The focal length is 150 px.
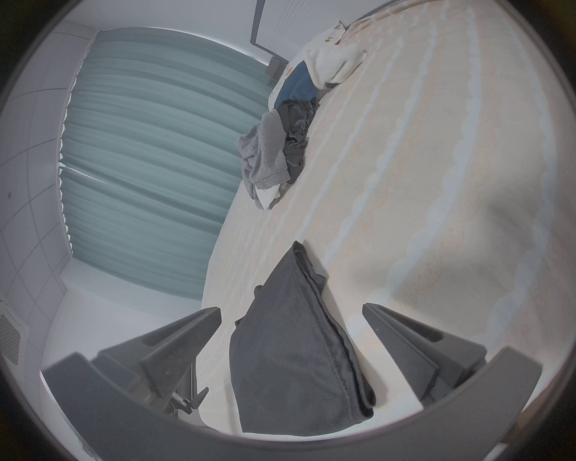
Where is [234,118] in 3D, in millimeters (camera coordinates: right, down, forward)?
(-483, -1029, 1191)

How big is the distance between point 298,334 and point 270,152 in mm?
313

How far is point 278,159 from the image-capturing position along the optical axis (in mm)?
298

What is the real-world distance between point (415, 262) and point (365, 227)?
0.198ft

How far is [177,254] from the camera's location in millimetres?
1779

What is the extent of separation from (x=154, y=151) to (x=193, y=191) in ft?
1.892

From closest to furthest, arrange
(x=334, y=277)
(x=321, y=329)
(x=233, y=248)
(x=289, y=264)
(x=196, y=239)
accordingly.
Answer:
(x=321, y=329), (x=334, y=277), (x=289, y=264), (x=233, y=248), (x=196, y=239)

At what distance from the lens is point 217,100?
3.478 feet

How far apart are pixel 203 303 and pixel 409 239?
134.0 centimetres

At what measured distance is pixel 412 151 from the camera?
11.5 cm

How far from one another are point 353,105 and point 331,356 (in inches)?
14.09

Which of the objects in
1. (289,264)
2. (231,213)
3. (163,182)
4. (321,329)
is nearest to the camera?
(321,329)

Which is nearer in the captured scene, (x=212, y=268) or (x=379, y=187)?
(x=379, y=187)

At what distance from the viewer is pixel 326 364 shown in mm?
116

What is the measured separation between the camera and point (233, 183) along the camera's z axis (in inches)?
60.06

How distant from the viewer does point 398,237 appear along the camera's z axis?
0.113 meters

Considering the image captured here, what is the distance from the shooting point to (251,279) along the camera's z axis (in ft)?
1.176

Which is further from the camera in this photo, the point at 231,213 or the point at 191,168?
the point at 191,168

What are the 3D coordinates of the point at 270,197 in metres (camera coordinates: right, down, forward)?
(-0.038, -0.075, 0.346)

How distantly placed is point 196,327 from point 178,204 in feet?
6.036

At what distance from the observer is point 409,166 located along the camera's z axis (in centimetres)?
11.6

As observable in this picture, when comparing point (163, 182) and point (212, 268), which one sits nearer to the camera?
point (212, 268)

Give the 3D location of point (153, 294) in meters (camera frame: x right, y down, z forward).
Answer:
(-2.168, 1.026, 1.912)
